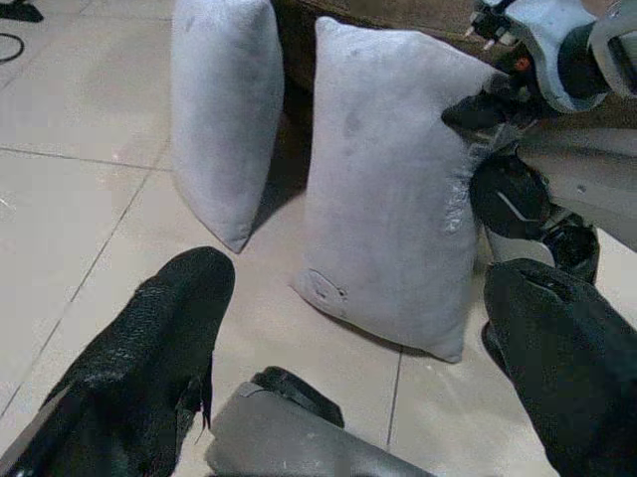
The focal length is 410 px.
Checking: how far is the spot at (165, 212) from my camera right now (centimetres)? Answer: about 80.2 centimetres
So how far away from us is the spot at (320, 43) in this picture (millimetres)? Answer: about 481 millimetres
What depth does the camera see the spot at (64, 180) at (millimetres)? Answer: about 877 millimetres
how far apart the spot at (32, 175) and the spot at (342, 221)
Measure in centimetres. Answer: about 79.2 centimetres
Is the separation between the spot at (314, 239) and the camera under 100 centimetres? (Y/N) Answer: Y
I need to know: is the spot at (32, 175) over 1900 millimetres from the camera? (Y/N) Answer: N
